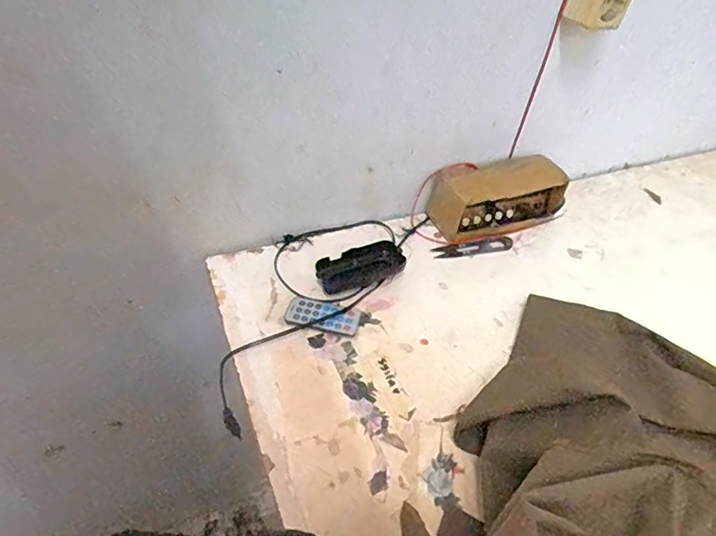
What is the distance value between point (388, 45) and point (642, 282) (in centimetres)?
44.8

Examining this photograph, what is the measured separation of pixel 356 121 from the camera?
23.45 inches

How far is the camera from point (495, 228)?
2.295 ft

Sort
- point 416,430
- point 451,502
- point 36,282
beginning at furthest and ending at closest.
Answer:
point 36,282 > point 416,430 > point 451,502

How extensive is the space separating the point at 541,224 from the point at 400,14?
355mm

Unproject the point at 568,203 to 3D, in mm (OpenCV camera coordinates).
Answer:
(319, -99, 750)

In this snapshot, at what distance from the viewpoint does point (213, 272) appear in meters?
0.603

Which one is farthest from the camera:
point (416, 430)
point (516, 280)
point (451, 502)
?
point (516, 280)

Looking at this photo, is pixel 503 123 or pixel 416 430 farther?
pixel 503 123

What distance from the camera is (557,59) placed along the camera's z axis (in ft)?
2.054

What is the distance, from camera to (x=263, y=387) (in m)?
0.500

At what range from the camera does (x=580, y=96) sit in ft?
2.281

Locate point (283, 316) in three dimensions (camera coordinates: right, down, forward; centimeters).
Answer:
(-8.6, 5.6, 56.8)

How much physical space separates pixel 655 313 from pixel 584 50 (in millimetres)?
349

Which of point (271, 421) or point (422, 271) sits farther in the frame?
point (422, 271)

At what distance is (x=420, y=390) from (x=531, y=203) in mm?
329

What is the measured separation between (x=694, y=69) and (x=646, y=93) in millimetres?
85

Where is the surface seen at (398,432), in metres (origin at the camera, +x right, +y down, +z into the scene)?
(0.040, 0.161, 0.483)

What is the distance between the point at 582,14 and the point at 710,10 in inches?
10.91

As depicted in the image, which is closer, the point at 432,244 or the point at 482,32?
the point at 482,32

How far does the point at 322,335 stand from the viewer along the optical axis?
1.819ft

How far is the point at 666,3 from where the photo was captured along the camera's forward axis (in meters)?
0.642

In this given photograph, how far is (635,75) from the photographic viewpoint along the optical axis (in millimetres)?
717
